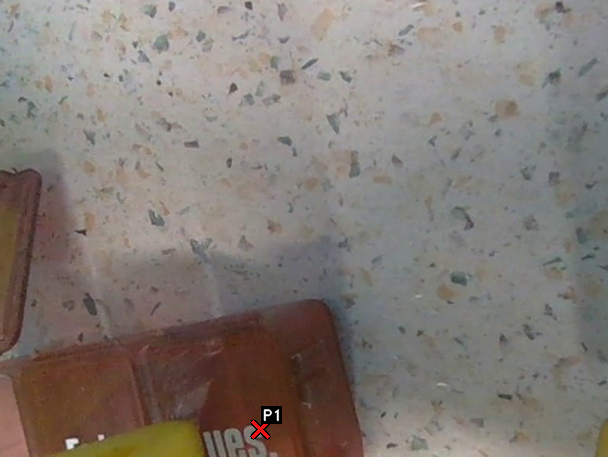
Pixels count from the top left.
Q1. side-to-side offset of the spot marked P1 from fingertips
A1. I'd say 21 millimeters left.

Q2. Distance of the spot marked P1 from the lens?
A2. Close to 91 millimeters.

